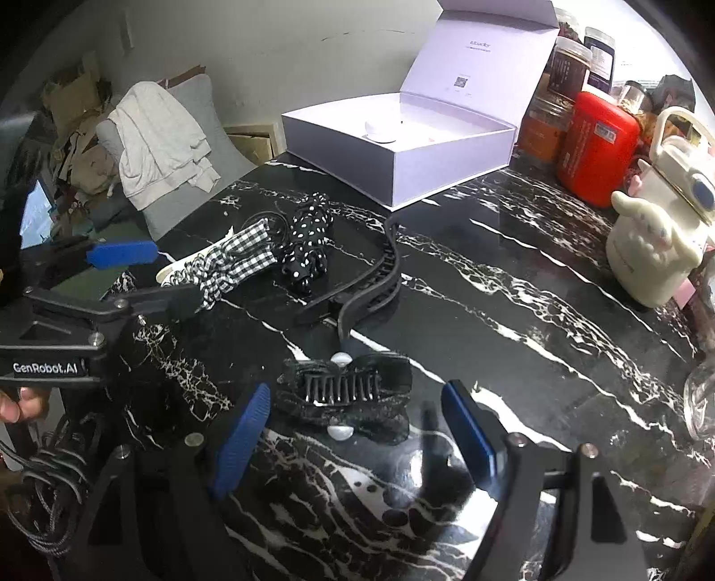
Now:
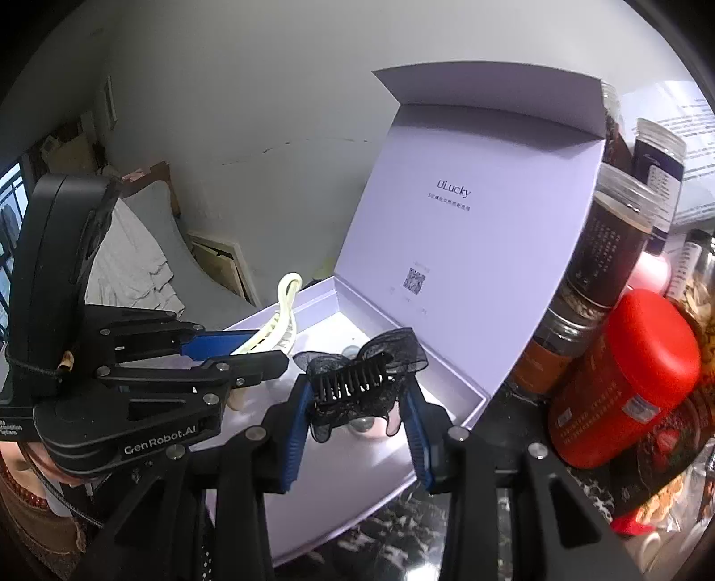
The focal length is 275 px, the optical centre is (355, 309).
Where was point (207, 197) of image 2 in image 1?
[248, 86]
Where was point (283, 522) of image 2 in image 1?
hidden
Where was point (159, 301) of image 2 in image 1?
[196, 171]
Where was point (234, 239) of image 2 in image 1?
[273, 118]
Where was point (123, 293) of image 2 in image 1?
[163, 162]
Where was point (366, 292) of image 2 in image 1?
[427, 94]
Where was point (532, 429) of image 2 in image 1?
[548, 177]
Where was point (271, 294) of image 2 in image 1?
hidden
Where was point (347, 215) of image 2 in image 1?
[392, 82]
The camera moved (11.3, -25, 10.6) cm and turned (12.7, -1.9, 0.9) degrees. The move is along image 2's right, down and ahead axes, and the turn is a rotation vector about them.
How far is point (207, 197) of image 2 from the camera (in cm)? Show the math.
Same point in image 1: (248, 86)
Lens distortion: too large to triangulate
Depth: about 73.5 cm
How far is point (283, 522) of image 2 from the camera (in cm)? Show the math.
Same point in image 1: hidden, so can't triangulate
Depth: about 17.7 cm
